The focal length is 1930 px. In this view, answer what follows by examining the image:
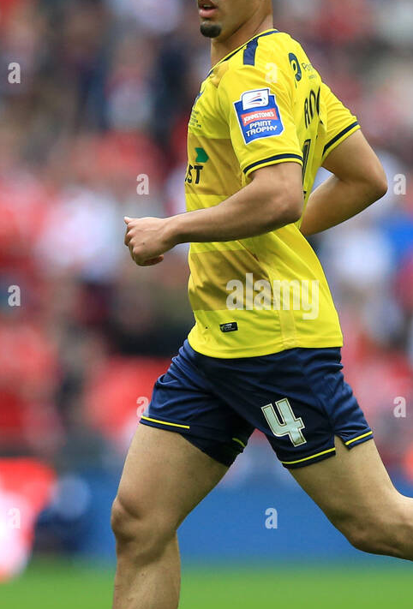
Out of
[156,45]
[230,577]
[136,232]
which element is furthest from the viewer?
[156,45]

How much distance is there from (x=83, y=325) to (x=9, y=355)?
71 centimetres

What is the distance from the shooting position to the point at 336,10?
18.1 metres

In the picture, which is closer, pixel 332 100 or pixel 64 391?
pixel 332 100

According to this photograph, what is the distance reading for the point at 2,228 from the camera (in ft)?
53.5

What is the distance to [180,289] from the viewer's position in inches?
615

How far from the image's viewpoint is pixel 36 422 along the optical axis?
15377 millimetres

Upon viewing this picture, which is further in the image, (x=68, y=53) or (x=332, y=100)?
(x=68, y=53)

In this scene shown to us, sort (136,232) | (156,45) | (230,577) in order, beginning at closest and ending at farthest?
(136,232) → (230,577) → (156,45)

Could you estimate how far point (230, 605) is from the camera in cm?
1212

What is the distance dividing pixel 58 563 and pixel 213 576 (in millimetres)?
1471

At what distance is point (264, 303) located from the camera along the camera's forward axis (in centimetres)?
588

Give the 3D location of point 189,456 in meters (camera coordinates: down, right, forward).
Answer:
(0.47, -0.05, 5.97)

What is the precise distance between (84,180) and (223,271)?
1070 cm

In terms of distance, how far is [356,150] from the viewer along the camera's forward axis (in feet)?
20.9

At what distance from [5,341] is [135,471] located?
971 cm

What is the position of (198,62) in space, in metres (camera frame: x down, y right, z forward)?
(-2.21, -0.07, 17.72)

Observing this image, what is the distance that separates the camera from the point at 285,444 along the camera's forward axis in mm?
5813

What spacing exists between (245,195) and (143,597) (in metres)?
1.32

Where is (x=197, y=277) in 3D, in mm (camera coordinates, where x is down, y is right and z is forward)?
(-83, -28, 6057)

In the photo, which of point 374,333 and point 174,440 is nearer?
point 174,440

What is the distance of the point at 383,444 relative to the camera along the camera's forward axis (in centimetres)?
1478

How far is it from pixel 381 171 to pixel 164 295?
9.24m
